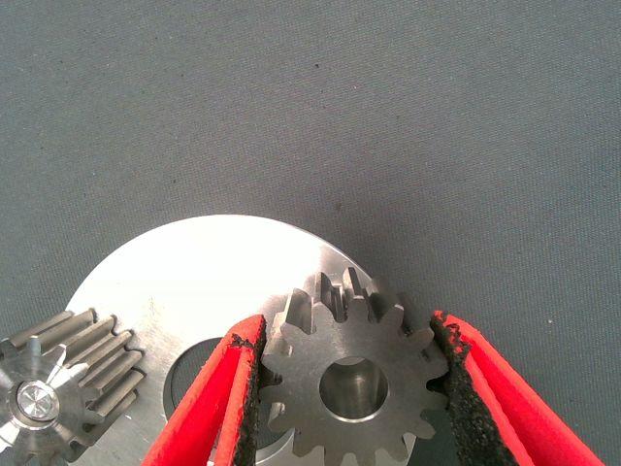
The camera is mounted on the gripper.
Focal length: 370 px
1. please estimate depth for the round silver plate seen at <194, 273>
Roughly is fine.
13 centimeters.
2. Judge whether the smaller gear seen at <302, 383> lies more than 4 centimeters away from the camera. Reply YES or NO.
YES
